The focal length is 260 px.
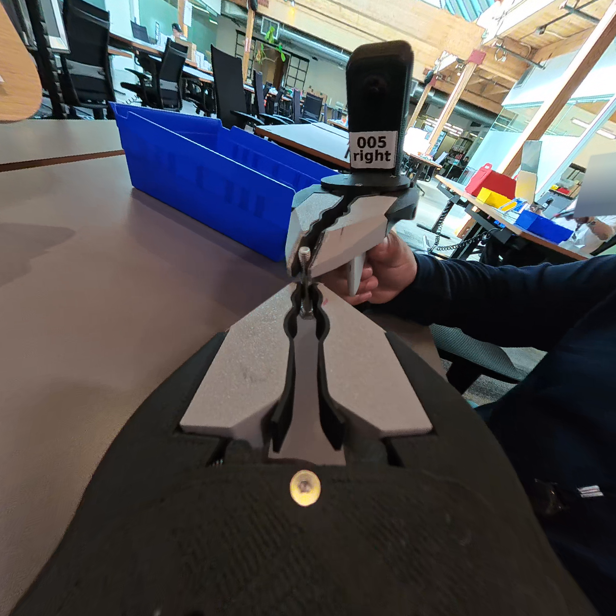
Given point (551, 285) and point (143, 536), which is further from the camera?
point (551, 285)

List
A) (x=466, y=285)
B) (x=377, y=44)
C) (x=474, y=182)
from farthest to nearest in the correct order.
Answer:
(x=474, y=182), (x=466, y=285), (x=377, y=44)

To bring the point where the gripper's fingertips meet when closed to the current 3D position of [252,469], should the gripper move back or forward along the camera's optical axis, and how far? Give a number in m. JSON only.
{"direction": "back", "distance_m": 0.100}

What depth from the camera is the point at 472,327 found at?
1.248ft

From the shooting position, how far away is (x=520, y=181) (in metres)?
2.247

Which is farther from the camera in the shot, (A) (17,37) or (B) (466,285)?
(B) (466,285)

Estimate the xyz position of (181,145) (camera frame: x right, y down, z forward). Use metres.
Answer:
(-0.156, -0.200, 0.318)

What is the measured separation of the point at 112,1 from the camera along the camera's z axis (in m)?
4.505

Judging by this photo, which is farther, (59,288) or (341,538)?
(59,288)

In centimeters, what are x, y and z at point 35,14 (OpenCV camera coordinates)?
(-56.3, -60.6, 53.3)

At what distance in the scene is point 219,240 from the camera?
14.07 inches

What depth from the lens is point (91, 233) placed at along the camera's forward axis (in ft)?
0.929

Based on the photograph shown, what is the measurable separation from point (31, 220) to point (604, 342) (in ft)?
1.995

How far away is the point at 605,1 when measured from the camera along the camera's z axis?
3.392 m

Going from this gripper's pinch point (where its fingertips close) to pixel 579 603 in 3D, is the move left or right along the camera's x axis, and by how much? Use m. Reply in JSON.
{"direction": "right", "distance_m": 0.043}

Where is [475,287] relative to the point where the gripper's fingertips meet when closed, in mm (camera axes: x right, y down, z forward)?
(231, -14, 204)

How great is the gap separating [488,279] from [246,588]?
16.40 inches

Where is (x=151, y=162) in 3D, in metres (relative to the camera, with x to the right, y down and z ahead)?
(-0.214, -0.200, 0.354)

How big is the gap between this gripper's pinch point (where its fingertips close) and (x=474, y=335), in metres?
0.351

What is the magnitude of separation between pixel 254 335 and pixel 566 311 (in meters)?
0.408

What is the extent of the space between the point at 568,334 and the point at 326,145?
6.909 ft

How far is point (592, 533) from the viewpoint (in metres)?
0.206

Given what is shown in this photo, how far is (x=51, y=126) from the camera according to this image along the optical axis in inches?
19.03

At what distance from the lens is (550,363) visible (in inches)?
11.91

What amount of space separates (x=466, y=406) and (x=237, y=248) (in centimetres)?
33.8

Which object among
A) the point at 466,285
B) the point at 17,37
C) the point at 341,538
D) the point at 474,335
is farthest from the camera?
the point at 474,335

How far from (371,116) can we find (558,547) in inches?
14.79
